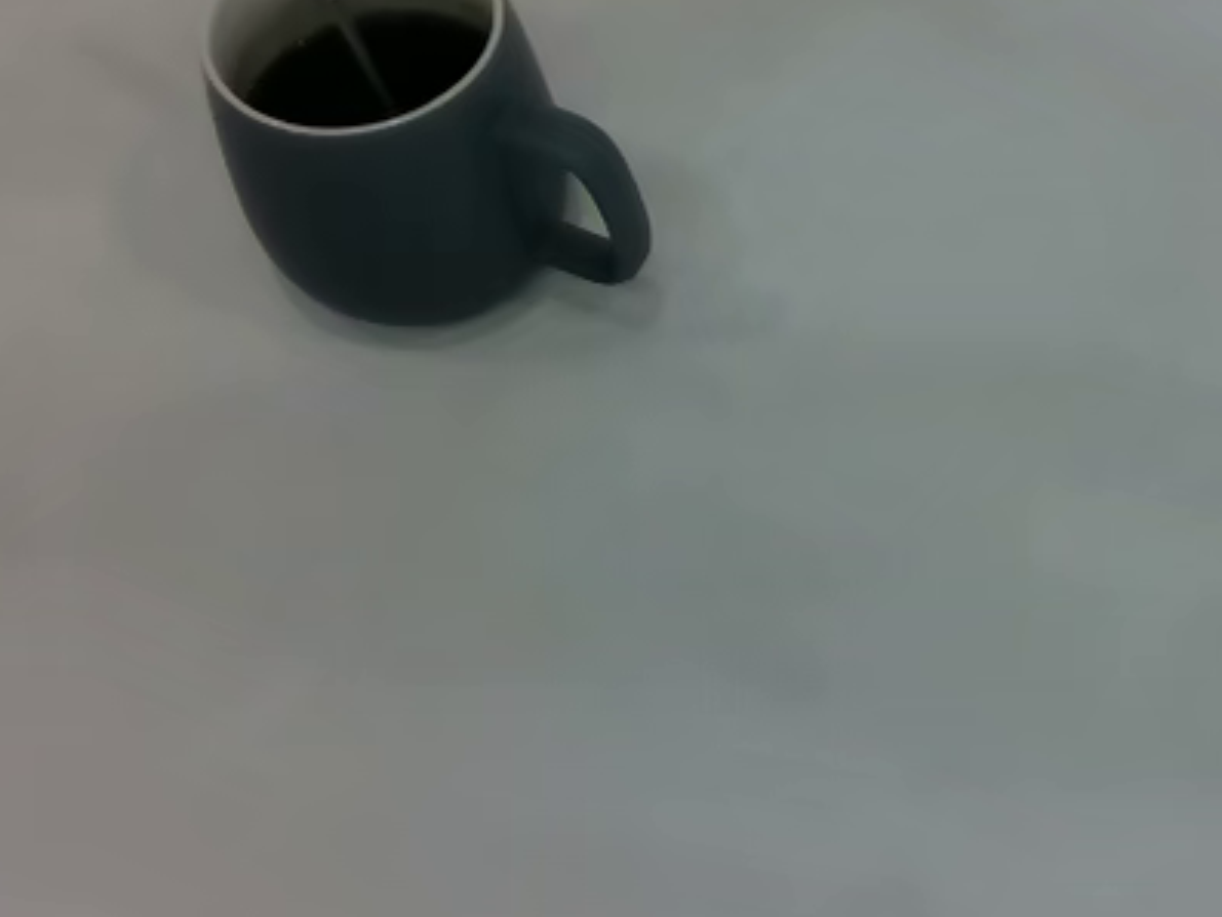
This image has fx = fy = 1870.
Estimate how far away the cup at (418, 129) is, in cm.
52.8
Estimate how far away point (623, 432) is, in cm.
55.4
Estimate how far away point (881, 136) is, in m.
0.613
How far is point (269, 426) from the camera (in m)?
0.552
